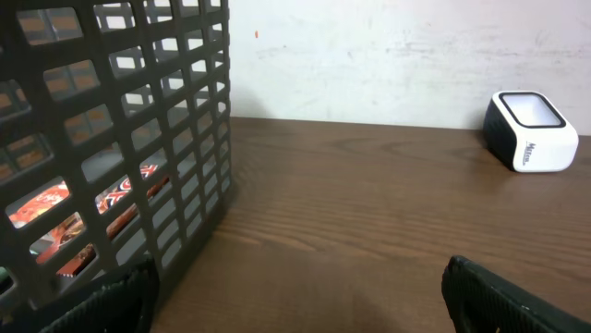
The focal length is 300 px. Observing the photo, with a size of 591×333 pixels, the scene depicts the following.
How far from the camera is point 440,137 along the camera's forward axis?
0.545 meters

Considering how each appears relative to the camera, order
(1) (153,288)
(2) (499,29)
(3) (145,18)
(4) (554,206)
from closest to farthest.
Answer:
(1) (153,288), (3) (145,18), (4) (554,206), (2) (499,29)

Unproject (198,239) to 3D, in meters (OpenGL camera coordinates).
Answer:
(-0.105, -0.076, -0.316)

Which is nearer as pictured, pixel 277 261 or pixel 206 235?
pixel 277 261

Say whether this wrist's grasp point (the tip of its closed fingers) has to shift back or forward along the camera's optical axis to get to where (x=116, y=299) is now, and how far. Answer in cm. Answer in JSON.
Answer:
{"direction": "back", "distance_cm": 1.7}

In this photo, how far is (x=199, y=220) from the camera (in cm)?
30.3

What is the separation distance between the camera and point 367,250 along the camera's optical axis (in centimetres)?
32.5

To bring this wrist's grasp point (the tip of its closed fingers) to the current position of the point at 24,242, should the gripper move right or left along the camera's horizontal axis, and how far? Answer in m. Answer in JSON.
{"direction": "left", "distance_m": 0.118}

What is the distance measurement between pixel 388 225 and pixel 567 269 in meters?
0.175

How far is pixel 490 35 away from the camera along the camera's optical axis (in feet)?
1.612

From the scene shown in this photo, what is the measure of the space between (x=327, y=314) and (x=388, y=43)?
455 mm

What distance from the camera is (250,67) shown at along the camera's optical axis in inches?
23.47

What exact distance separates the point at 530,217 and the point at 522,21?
324 millimetres

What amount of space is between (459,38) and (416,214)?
1.083ft

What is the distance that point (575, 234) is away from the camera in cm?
33.5

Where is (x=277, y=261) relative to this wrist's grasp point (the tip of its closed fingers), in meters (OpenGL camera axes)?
(-0.020, -0.065, -0.219)

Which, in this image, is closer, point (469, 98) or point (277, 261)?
point (277, 261)

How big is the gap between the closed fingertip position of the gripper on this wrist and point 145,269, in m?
0.047

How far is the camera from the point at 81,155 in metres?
0.151

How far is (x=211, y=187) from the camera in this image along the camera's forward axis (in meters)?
0.312

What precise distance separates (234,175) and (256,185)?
0.156ft

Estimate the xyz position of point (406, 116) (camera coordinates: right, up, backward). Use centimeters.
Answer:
(21.3, 9.9, -58.4)

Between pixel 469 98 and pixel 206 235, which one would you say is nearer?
pixel 206 235

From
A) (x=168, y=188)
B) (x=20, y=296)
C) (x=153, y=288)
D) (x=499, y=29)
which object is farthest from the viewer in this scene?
(x=499, y=29)

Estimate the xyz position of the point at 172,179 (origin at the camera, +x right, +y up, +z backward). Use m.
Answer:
(-0.101, -0.011, -0.240)

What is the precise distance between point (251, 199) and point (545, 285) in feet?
1.078

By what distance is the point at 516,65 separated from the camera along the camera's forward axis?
50.5 cm
